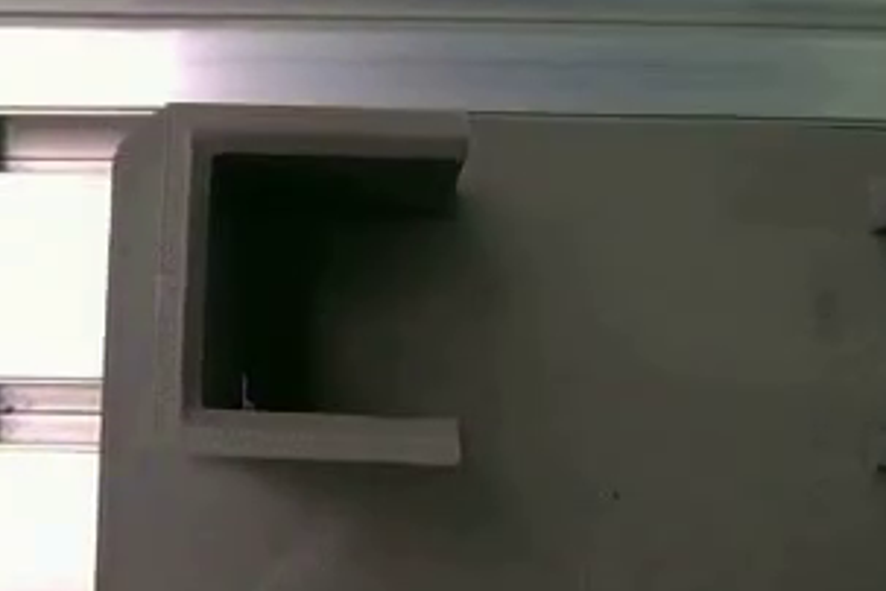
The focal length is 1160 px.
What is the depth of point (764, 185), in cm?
16.7
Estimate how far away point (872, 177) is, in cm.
16.6
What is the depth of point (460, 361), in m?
0.166
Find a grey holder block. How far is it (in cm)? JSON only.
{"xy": [276, 212], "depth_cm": 16.5}
